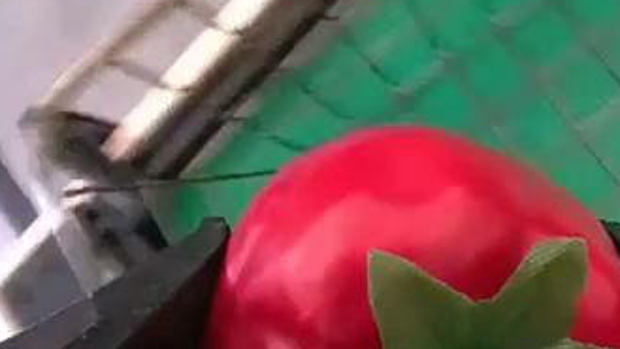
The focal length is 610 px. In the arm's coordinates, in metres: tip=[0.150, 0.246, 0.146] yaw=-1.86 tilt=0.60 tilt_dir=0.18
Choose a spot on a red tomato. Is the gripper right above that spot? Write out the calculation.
Red tomato: at (423, 304)
Spot straight below the gripper: (415, 246)
Error right in the picture ≈ 0.009 m
Error up in the picture ≈ -0.007 m
Picture right, in the arm's axes = (cos(yaw), sin(yaw)) = (cos(-1.86), sin(-1.86)) = (-0.285, -0.958)
Picture up, in the arm's axes = (-sin(yaw), cos(yaw)) = (0.958, -0.285)
Move = error right * picture right + error up * picture up = 0.009 * (-0.285, -0.958) + (-0.007) * (0.958, -0.285) = (-0.009, -0.007) m
Goal = tip + move = (0.150, 0.246) + (-0.009, -0.007) = (0.141, 0.239) m
Distance to move = sqrt((-0.009)^2 + (-0.007)^2) = 0.011 m
Lined up (within 0.02 m)? 0.011 < 0.02, so yes
